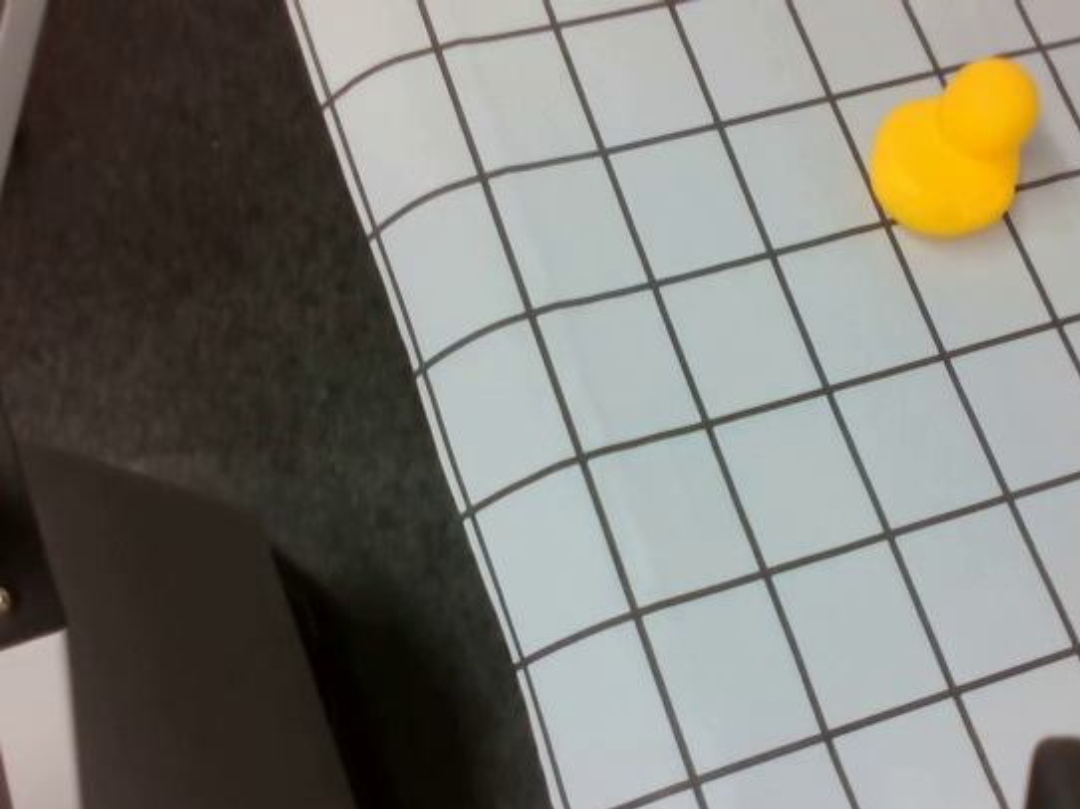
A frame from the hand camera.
Work out how far the yellow duck seen at (x=957, y=144) is from the camera's viewpoint. Report lengths in cm. 37.5 cm
Across, is the yellow duck seen at (x=957, y=144) bigger than 3 cm? yes
Using depth, how far is the gridded mat seen at (x=800, y=501) from the yellow duck seen at (x=957, y=144) (cm)? 12.2 cm
What depth would a depth sensor at the camera report for the gridded mat seen at (x=800, y=501) (cm)? 36.2 cm
